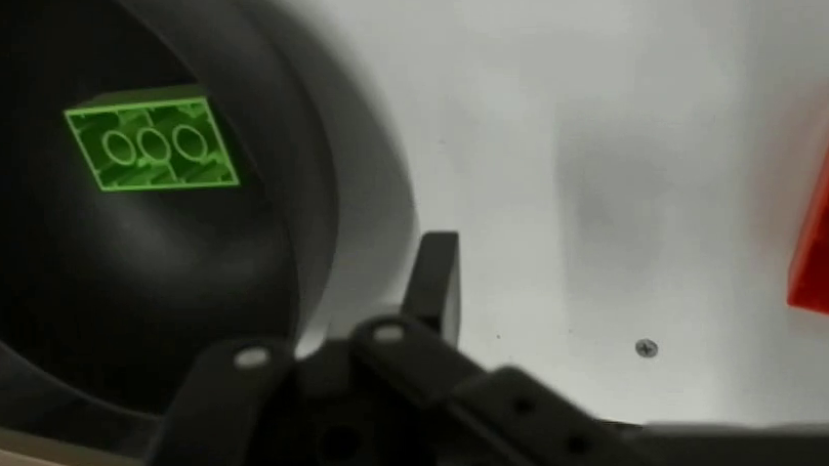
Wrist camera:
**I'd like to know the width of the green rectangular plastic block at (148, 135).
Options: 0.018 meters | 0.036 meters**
0.036 meters

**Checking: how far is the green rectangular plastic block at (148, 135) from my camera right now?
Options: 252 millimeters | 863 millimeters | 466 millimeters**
252 millimeters

